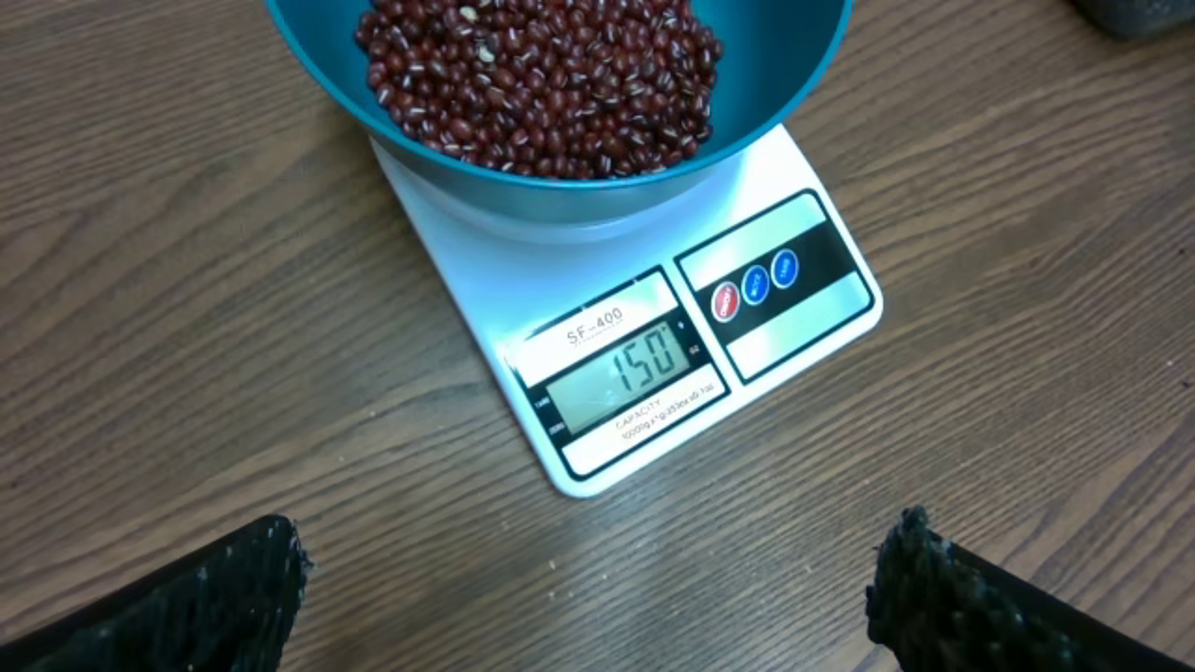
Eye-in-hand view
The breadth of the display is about 2.1cm.
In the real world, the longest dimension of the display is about 5.1cm.
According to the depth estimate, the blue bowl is 20.3cm from the camera.
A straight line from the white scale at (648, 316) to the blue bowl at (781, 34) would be 10.6cm long.
